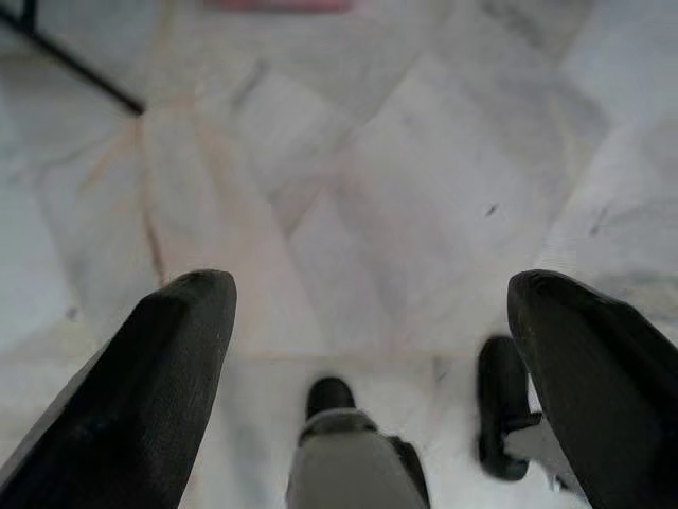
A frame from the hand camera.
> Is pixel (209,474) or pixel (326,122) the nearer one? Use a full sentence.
Between pixel (209,474) and pixel (326,122), the one that comes first in depth is pixel (209,474).
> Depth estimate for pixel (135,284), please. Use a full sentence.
In camera coordinates, pixel (135,284) has a depth of 628 mm.
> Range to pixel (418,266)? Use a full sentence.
From the viewpoint of this photo, pixel (418,266) is 634 mm away.
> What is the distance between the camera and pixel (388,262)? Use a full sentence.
Pixel (388,262) is at a depth of 635 mm.
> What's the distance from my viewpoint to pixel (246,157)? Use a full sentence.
Pixel (246,157) is at a depth of 662 mm.
